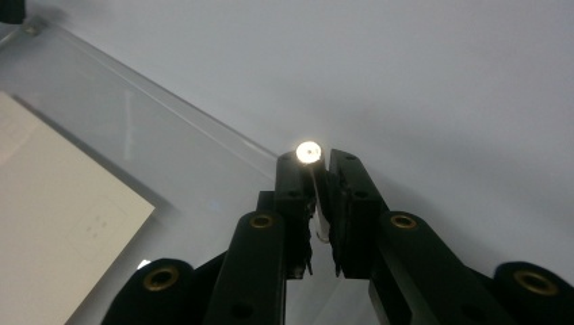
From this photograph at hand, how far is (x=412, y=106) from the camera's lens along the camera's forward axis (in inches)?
6.15

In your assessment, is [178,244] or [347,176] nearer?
[347,176]

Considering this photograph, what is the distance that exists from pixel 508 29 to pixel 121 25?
0.275m

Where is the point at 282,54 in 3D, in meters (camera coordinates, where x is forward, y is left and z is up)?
(0.191, 0.002, 0.071)

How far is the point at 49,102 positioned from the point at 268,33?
0.545 feet

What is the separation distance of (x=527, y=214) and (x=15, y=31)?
0.397m

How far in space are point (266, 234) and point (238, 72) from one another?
14.7 centimetres

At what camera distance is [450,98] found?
154 mm

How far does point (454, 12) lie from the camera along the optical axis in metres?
0.179

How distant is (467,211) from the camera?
0.127 m

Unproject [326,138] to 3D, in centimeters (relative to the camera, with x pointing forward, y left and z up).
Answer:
(15.7, -2.2, 1.3)

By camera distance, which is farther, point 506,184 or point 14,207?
point 14,207

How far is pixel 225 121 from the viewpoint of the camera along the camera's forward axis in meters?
0.175

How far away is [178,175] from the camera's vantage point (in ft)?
0.535

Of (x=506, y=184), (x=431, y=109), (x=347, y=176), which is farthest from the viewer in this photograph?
(x=431, y=109)

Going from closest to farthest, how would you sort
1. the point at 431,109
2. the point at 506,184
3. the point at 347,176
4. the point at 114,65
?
the point at 347,176, the point at 506,184, the point at 431,109, the point at 114,65

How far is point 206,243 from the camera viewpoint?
14.2 centimetres

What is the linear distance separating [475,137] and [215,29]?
183 mm

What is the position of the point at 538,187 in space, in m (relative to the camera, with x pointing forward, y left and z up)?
(0.127, -0.110, -0.011)

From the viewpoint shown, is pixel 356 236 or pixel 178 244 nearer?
pixel 356 236

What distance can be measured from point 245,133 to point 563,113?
158 millimetres

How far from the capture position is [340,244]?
0.270 ft

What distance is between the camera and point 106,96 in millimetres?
203
